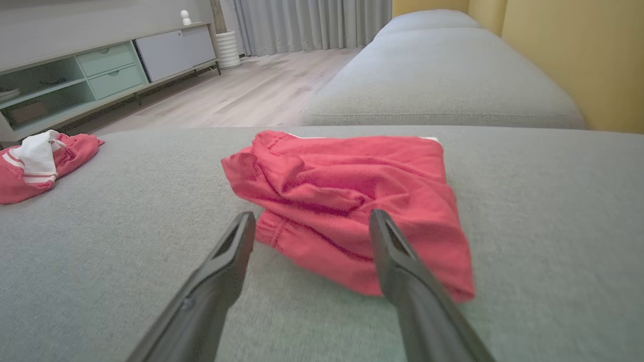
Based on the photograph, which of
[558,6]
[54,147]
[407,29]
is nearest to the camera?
[54,147]

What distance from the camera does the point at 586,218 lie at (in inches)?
8.58

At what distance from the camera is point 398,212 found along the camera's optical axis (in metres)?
0.171

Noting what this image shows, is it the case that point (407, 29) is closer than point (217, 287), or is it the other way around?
point (217, 287)

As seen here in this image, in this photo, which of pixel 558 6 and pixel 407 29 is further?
pixel 407 29

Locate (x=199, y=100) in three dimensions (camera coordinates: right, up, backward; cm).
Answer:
(-96.9, 63.1, -221.7)

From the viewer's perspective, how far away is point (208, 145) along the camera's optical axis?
416mm

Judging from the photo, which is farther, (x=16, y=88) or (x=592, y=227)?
(x=16, y=88)

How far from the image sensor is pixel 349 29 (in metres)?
3.420

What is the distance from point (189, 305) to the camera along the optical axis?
67 millimetres

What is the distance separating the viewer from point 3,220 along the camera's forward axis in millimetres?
313

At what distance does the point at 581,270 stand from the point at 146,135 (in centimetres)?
61.0

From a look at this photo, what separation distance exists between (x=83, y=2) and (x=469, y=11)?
2853mm

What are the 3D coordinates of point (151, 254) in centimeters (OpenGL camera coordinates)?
(-14.6, -6.3, -23.2)

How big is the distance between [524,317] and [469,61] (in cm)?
75.2

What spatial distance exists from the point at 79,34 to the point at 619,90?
9.469 ft

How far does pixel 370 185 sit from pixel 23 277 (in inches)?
12.60

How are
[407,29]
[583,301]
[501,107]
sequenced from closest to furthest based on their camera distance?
[583,301]
[501,107]
[407,29]

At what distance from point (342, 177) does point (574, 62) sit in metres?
0.719

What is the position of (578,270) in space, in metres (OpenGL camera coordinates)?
(0.165, -0.057, -0.181)

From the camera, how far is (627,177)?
0.259 m

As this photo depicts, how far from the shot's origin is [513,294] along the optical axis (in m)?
0.172

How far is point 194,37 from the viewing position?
2.608 meters
